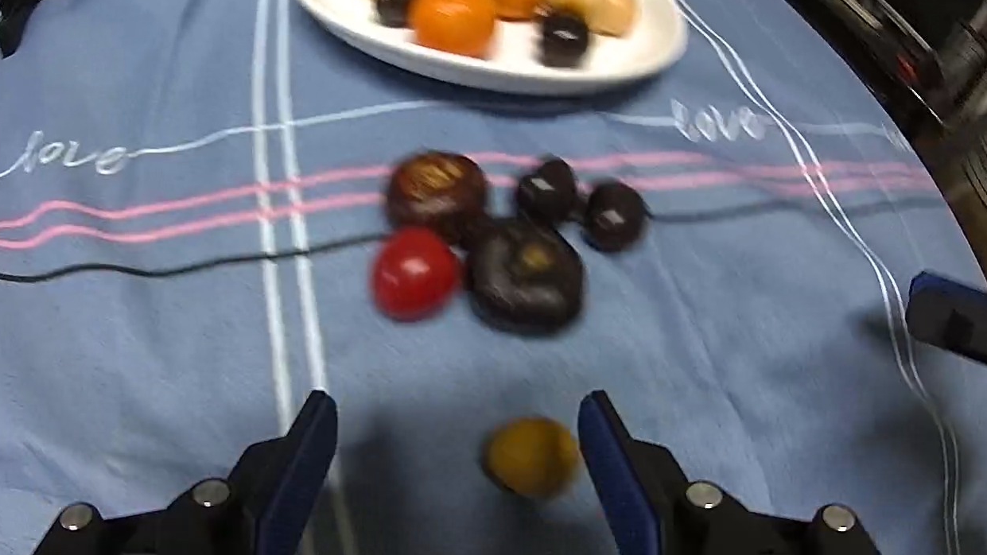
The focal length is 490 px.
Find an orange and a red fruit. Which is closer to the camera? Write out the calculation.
Orange: pixel (454, 15), depth ≈ 21.7 cm
Red fruit: pixel (415, 270), depth ≈ 16.2 cm
Compare the depths: 16.2 < 21.7
Closer to the camera: red fruit
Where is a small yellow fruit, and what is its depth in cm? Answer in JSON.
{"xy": [531, 455], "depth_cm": 13.8}
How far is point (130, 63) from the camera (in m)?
0.227
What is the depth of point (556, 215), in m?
0.194
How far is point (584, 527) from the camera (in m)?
0.144
